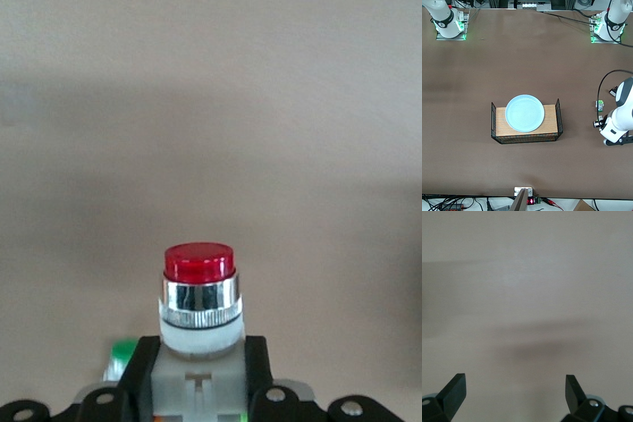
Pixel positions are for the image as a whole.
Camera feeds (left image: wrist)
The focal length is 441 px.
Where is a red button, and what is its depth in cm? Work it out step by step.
Position in the image: (201, 279)
Opposite edges: (165, 264), (234, 264)
Size in the image = 234 − 165 = 69 px
True size ≈ 2.3 cm
Depth = focal length × true size / size in the image = 441 × 2.3 / 69 = 14.7 cm
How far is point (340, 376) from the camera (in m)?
0.346
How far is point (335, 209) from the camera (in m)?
0.311
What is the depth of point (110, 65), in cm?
28.8
